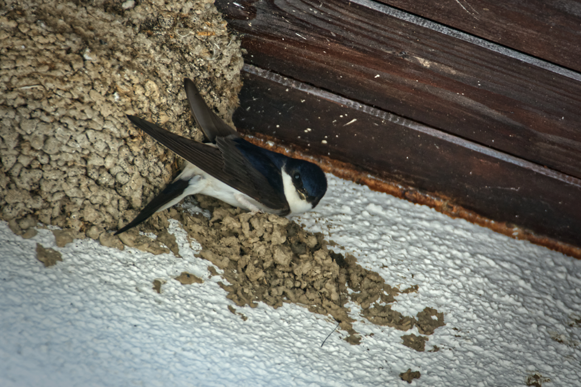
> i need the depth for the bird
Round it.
28 centimetres
